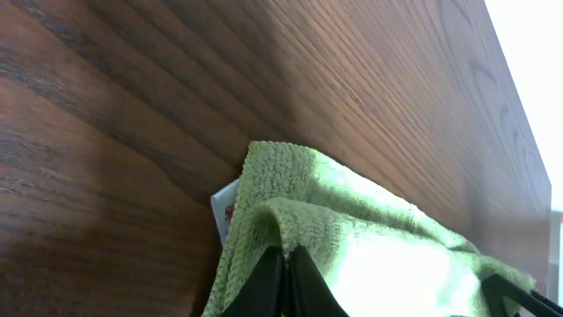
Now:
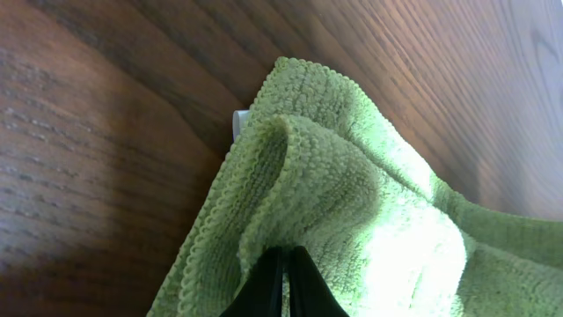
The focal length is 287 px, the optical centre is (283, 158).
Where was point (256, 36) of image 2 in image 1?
[223, 96]
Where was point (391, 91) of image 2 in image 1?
[343, 127]
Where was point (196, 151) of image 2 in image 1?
[174, 197]
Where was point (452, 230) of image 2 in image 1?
[399, 244]
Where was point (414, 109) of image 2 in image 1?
[365, 140]
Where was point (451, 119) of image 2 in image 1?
[400, 145]
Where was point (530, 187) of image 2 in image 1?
[477, 196]
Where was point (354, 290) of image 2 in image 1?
hidden
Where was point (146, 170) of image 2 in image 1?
[132, 217]
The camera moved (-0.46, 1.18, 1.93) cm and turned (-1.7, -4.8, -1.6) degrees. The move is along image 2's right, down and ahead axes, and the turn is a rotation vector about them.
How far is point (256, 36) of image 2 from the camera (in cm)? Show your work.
In image 1: (223, 96)
Lens distortion: small
Without the rotation = (223, 96) rotated by (1.7, 4.8, 1.6) degrees = (249, 87)
Shift in y = 87 − 36 = 51 px
Pixels from centre = 87 − 158 = -71 px
Depth = (focal length × move down − pixels from centre × move ahead) ÷ shift = (287 × 1.18 − (-71) × 1.93) ÷ 51 = (338.66 − (-137.03)) ÷ 51 = 475.69 ÷ 51 = 9.3 cm
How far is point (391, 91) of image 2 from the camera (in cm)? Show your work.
In image 1: (343, 127)
Lens distortion: small
Without the rotation = (343, 127) rotated by (1.7, 4.8, 1.6) degrees = (370, 120)
Shift in y = 120 − 91 = 29 px
Pixels from centre = 120 − 158 = -38 px
Depth = (focal length × move down − pixels from centre × move ahead) ÷ shift = (287 × 1.18 − (-38) × 1.93) ÷ 29 = (338.66 − (-73.34)) ÷ 29 = 412 ÷ 29 = 14.2 cm
